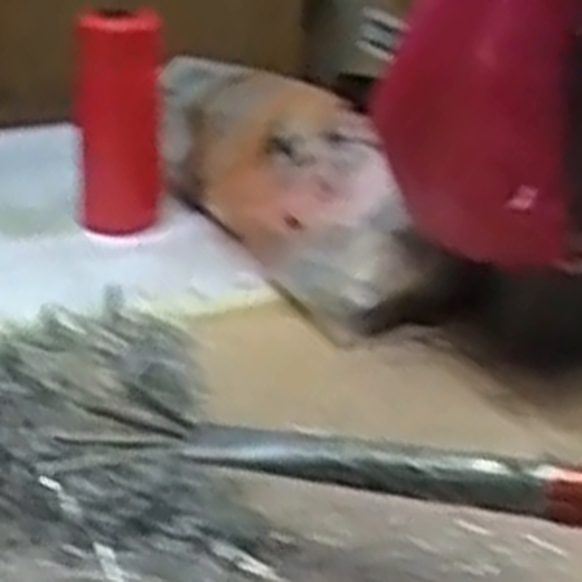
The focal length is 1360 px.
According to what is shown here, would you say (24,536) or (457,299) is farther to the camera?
(457,299)

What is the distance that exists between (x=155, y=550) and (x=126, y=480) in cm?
3.9

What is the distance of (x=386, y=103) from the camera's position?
0.845 meters

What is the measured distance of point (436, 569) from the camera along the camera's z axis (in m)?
0.677

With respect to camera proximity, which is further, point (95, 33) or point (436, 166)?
point (95, 33)

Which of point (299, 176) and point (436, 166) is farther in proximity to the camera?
point (299, 176)

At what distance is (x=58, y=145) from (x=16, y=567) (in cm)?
60.7

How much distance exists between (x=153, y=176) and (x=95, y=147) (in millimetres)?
52

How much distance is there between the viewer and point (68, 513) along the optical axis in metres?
0.662

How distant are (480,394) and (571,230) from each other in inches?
4.54

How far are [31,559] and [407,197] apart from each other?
35.2cm

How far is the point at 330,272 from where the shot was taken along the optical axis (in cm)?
92.5

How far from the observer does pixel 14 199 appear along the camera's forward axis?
1.135 m

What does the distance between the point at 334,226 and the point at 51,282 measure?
0.222 meters

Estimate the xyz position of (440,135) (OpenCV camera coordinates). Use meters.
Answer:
(0.086, -0.090, 0.805)

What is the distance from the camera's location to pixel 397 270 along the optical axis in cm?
93.1

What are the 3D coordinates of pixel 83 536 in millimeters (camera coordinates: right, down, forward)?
(-101, 120, 659)

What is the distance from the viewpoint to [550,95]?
0.764 meters

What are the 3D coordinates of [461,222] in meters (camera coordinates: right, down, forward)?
(0.104, -0.042, 0.851)

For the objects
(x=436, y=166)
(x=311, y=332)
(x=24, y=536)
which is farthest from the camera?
(x=311, y=332)

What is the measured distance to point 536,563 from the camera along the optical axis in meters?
0.680

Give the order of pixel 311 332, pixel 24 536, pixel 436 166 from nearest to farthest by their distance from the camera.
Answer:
pixel 24 536 < pixel 436 166 < pixel 311 332

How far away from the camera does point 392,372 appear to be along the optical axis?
2.919ft
